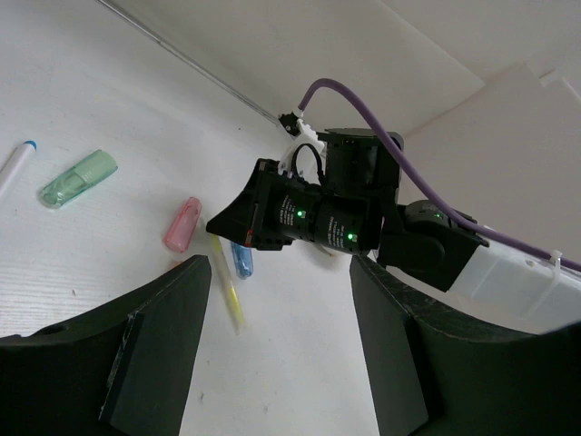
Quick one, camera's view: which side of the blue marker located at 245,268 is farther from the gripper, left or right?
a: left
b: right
a: left

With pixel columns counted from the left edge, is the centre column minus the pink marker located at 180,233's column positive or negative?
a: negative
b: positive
b: positive

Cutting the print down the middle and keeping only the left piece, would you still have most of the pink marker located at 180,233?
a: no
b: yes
b: yes

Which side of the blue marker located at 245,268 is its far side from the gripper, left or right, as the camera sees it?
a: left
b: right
a: left

